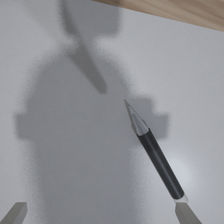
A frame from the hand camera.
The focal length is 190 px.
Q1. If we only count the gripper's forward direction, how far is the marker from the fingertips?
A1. Close to 6.4 centimeters.

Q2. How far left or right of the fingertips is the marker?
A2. 5.1 centimeters to the right, approximately.

